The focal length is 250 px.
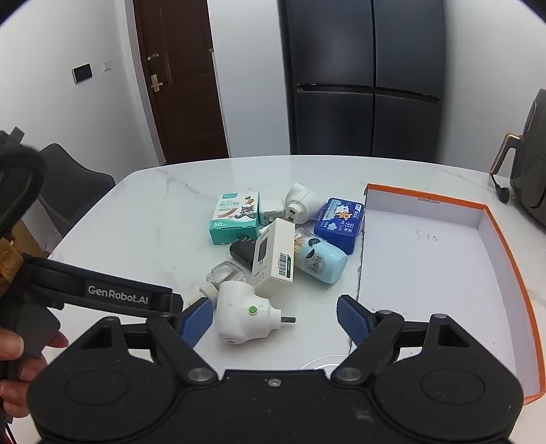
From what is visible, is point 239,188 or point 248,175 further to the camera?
point 248,175

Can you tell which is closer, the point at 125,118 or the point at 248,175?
the point at 248,175

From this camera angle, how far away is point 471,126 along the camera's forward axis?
0.85m

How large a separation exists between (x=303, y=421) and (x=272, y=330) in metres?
0.23

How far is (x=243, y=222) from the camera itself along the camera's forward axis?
36.1 centimetres

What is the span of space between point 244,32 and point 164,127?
5.115 feet

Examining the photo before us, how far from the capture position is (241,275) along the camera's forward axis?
29.7 centimetres

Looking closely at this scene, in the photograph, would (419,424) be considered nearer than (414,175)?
Yes

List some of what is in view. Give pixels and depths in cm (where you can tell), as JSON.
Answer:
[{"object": "green button", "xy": [253, 310], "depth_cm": 22.9}, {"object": "blue tissue pack", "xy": [340, 225], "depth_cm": 33.6}, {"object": "black air fryer", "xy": [532, 177]}, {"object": "light blue toothpick holder", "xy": [319, 261], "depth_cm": 28.2}, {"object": "shallow orange-rimmed box", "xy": [495, 246]}]

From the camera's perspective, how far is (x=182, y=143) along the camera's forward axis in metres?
2.24

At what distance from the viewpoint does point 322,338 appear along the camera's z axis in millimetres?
248

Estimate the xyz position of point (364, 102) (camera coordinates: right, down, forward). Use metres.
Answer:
(0.451, -0.693, 1.096)

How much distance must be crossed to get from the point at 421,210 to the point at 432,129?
3.642 feet

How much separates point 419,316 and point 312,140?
1.21m

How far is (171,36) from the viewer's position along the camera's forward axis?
154.8cm

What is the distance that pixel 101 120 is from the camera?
150.4 cm

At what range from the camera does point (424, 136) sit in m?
1.14

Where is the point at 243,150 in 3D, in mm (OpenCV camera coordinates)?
(-174, -494, 1345)
